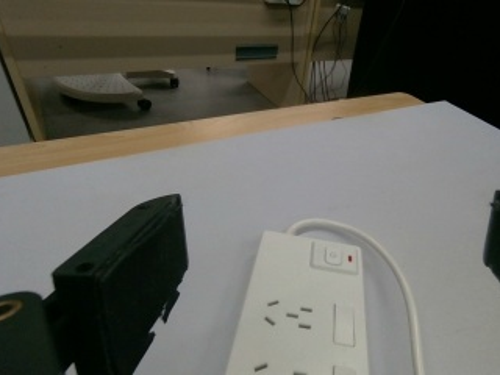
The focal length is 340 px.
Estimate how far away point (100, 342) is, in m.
0.06
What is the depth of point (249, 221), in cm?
33.0
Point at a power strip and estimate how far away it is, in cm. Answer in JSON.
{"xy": [300, 335], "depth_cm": 21.8}
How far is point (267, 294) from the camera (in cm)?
23.8
